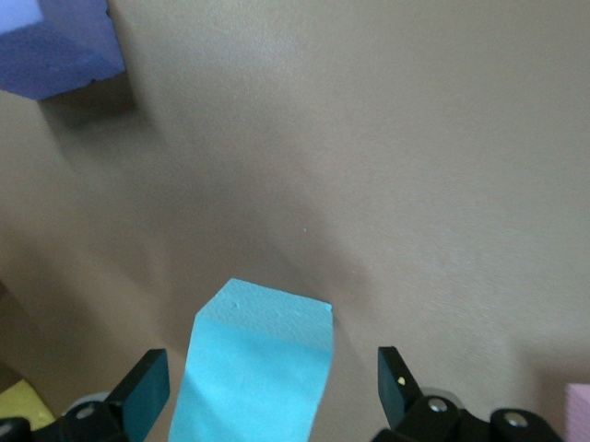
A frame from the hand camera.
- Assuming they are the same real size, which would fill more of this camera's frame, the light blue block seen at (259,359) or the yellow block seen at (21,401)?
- the light blue block
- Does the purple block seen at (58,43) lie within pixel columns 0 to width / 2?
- yes
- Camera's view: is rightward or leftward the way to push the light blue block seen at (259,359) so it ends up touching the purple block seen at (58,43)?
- leftward
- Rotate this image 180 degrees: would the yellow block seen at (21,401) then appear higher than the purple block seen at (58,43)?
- yes
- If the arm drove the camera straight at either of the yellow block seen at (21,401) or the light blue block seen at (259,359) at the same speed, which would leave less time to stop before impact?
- the light blue block
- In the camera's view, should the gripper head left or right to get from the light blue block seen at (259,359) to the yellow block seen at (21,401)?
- left
